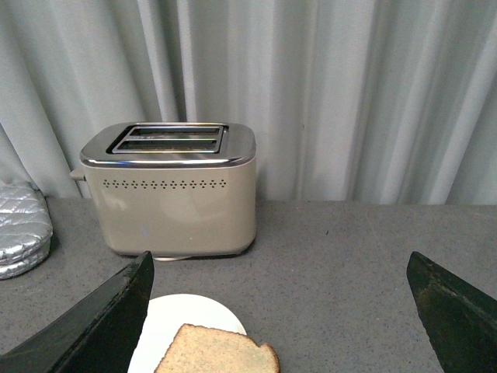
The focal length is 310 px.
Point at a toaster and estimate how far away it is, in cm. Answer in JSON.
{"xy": [170, 195], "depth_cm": 42.9}
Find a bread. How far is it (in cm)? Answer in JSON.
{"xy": [221, 353], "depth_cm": 34.0}
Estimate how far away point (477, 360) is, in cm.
7.3
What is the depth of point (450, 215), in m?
0.611
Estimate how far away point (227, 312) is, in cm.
39.7
